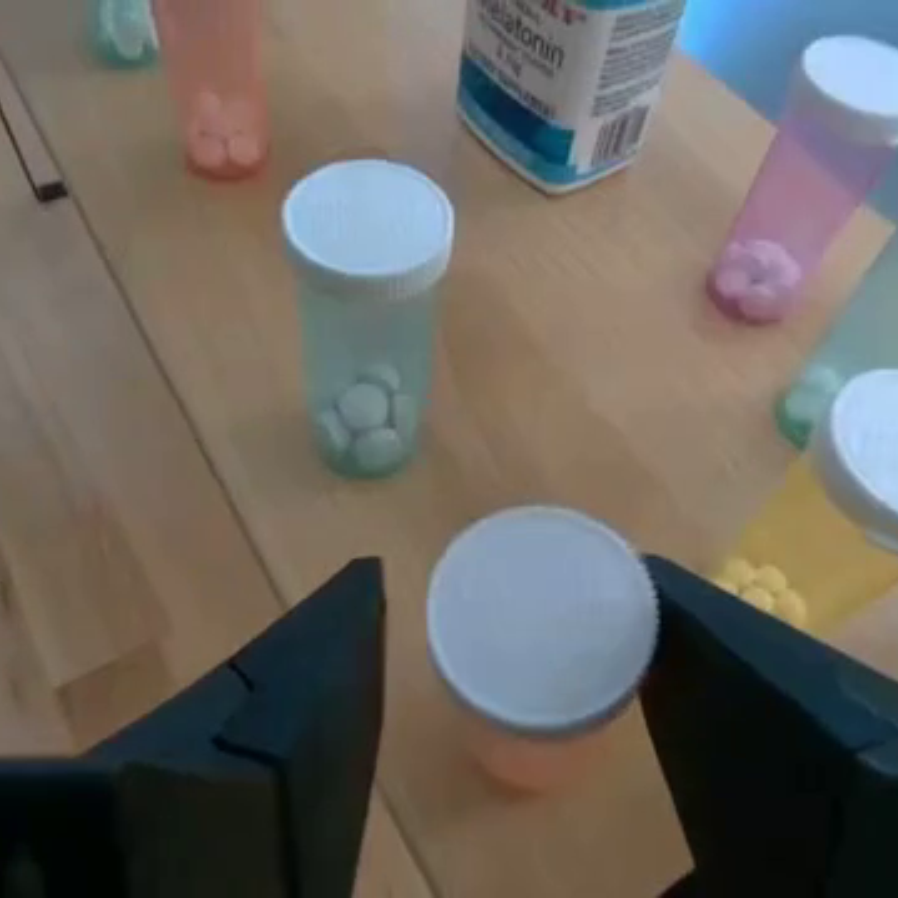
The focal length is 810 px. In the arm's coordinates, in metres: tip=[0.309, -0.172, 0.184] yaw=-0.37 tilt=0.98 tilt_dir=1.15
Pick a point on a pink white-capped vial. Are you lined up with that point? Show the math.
Pink white-capped vial: pixel (540, 634)
Going straight down, the gripper lands at: (519, 586)
Offset right in the image ≈ -0.001 m
Offset up in the image ≈ -0.013 m
Image right, in the arm's axes = (cos(yaw), sin(yaw)) = (cos(-0.37), sin(-0.37)) = (0.932, -0.362)
Image up, in the arm's axes = (-sin(yaw), cos(yaw)) = (0.362, 0.932)
Move = offset right * image right + offset up * image up = -0.001 * (0.932, -0.362) + (-0.013) * (0.362, 0.932) = (-0.006, -0.012) m
Target = tip + move = (0.309, -0.172) + (-0.006, -0.012) = (0.303, -0.184) m
Distance to move = sqrt((-0.006)^2 + (-0.012)^2) = 0.013 m
Lined up (within 0.02 m)? 0.013 < 0.02, so yes
